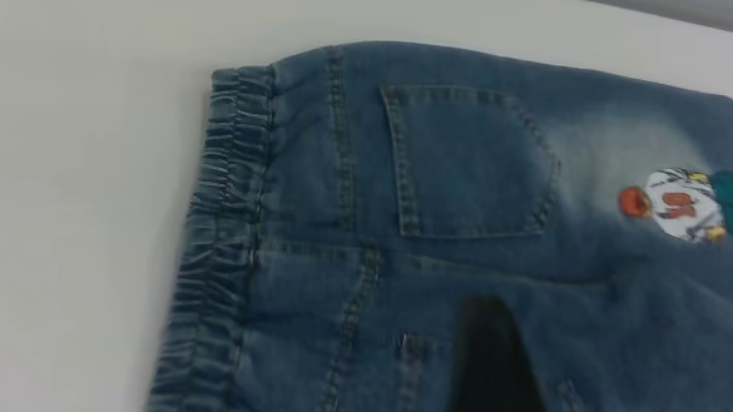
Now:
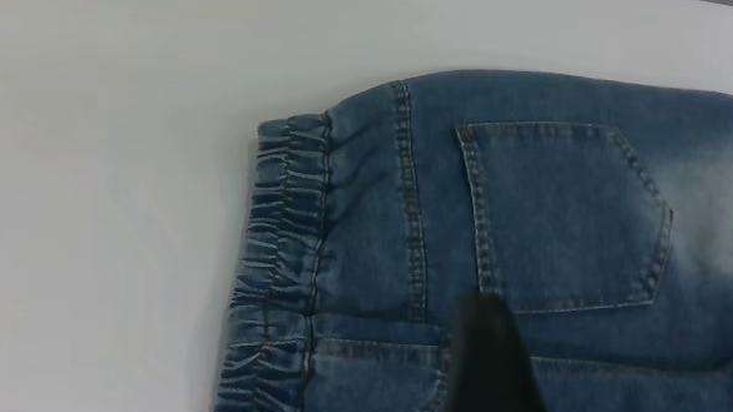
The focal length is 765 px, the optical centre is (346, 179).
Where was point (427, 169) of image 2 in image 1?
[356, 118]
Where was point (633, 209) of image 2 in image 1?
[528, 159]
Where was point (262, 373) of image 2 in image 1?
[214, 267]
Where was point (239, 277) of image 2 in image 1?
[195, 194]
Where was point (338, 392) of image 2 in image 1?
[279, 285]
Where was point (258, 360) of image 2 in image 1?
[211, 255]
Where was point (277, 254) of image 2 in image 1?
[227, 177]
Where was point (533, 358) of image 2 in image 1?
[443, 267]
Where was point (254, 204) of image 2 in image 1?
[208, 136]
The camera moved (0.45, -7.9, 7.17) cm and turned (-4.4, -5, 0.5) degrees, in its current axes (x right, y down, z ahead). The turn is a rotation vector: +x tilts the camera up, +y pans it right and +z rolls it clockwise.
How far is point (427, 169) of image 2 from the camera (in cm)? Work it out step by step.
Match in image 1: (356, 118)
Lens distortion: small
Corrected for the turn = (356, 118) rotated by (4.4, 5, -0.5) degrees = (423, 58)
Disparity in y = 58 - 169 = -111 px
Pixels from centre = 58 - 179 = -121 px
Depth = (focal length * move down - pixels from centre * move ahead) / disparity = (765 * (-7.9) - (-121) * 7.17) / (-111) = (-6043.5 - (-867.57)) / (-111) = -5175.93 / (-111) = 46.6 cm
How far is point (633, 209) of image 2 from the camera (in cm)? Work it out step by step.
Match in image 1: (528, 159)
Lens distortion: small
Corrected for the turn = (528, 159) rotated by (4.4, 5, -0.5) degrees = (601, 97)
Disparity in y = 97 - 209 = -112 px
Pixels from centre = 97 - 179 = -82 px
Depth = (focal length * move down - pixels from centre * move ahead) / disparity = (765 * (-7.9) - (-82) * 7.17) / (-112) = (-6043.5 - (-587.94)) / (-112) = -5455.56 / (-112) = 48.7 cm
